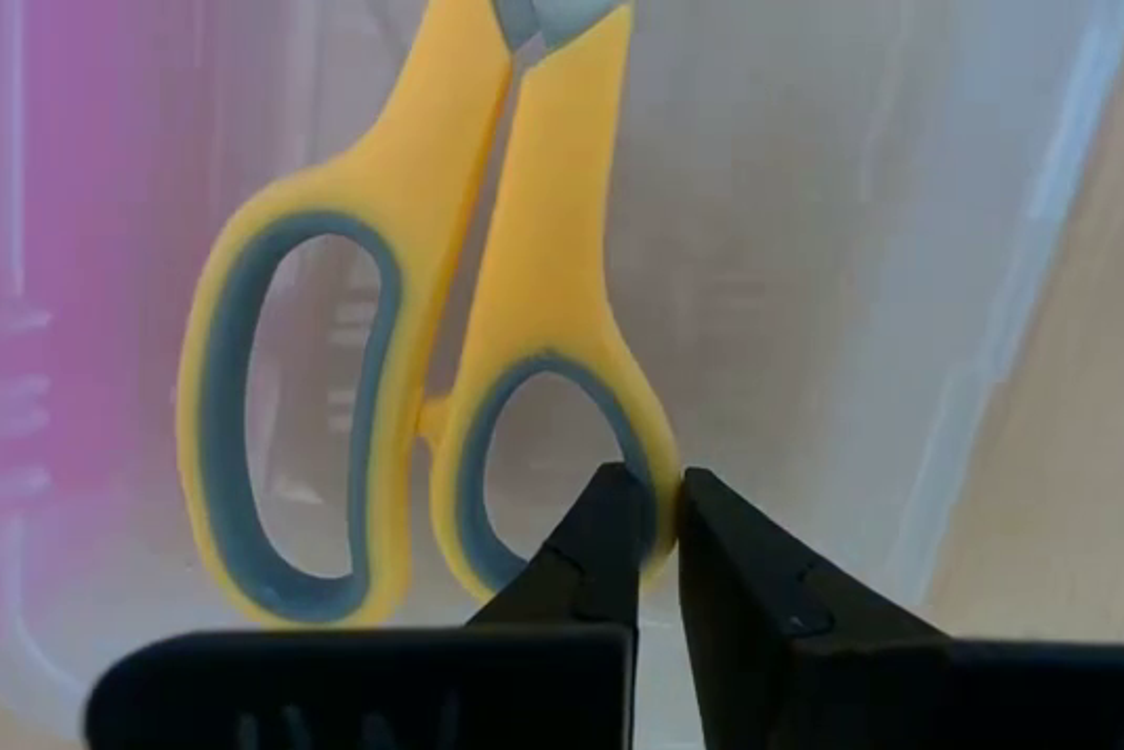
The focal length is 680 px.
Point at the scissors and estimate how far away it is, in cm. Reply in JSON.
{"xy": [389, 196], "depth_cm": 8.5}
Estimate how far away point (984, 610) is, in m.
0.15
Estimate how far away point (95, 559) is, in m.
0.13
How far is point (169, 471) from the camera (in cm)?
12.5
